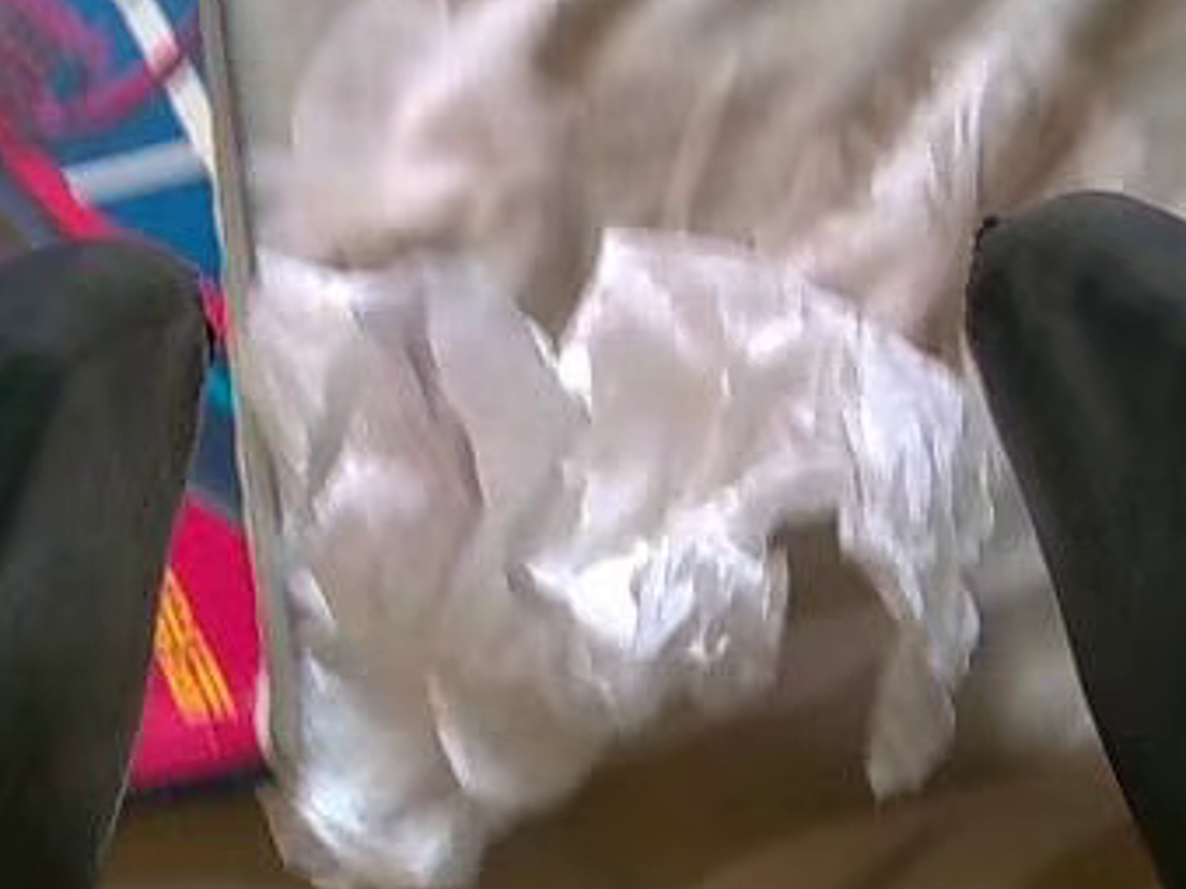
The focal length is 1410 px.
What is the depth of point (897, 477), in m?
0.160
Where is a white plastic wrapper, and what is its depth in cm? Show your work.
Pixel: (533, 568)
Edge pixels: (288, 582), (983, 532)
Span in the image = sqrt((983 - 288)**2 + (582 - 532)**2) = 697 px
True span ~ 8.0 cm
Depth = focal length * true span / span in the image = 1410 * 8.0 / 697 = 16.2 cm
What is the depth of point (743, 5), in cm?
19.5
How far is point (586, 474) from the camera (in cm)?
16.3
